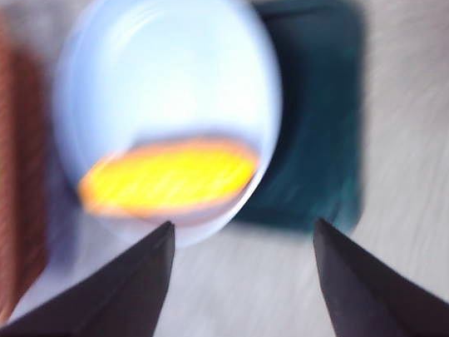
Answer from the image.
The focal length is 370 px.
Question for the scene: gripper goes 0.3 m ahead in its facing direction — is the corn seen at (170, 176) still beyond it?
no
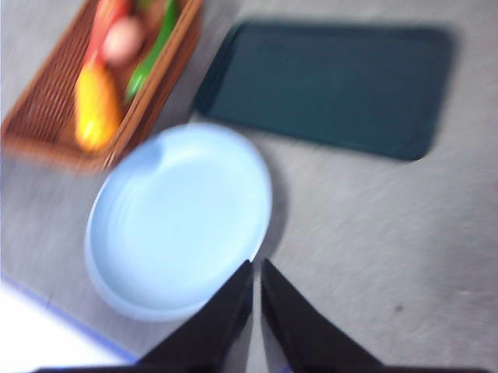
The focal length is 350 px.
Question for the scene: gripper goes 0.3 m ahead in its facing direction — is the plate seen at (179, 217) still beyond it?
no
